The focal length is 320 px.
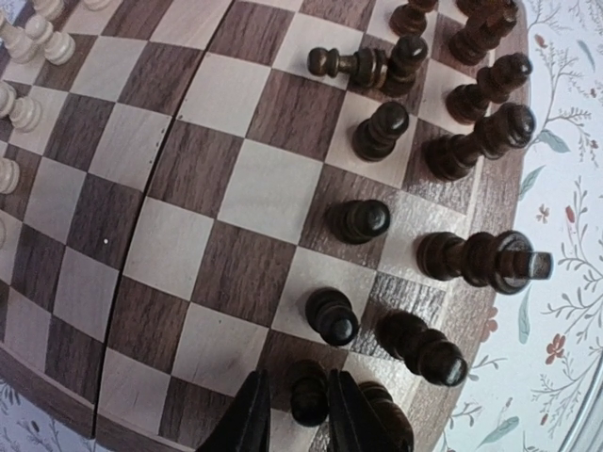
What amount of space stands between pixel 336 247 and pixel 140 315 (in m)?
0.076

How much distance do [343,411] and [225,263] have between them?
6.2 cm

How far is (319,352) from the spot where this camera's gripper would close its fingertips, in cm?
1.6

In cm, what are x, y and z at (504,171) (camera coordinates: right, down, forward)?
(8.7, -2.1, 11.6)

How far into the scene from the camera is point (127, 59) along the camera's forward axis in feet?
0.366

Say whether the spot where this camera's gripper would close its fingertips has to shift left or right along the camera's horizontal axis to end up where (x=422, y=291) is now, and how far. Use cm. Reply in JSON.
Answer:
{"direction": "right", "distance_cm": 4.5}

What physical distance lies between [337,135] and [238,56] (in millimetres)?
50

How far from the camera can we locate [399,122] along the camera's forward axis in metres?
0.087

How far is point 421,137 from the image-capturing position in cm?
11.5

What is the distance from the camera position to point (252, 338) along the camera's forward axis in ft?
0.350

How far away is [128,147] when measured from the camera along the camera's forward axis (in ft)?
0.358

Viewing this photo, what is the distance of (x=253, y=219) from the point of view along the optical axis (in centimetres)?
10.9

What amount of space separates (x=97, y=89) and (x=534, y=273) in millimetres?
163

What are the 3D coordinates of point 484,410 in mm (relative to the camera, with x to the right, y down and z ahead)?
(100, 102, 133)

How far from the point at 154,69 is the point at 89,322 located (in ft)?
0.343

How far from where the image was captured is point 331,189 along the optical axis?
11.2 centimetres

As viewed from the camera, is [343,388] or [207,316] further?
[207,316]

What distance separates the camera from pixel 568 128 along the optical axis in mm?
147

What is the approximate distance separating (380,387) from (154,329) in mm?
85

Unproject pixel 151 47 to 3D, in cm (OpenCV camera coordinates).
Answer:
(-6.2, -7.3, 11.2)

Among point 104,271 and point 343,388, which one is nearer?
point 343,388

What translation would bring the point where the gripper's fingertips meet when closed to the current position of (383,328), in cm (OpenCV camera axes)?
(3.0, -1.4, 1.4)

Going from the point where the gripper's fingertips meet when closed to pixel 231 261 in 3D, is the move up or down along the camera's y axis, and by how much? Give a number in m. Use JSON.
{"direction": "up", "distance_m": 0.038}

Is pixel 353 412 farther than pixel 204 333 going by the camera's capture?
No

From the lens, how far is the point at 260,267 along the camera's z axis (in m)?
0.108
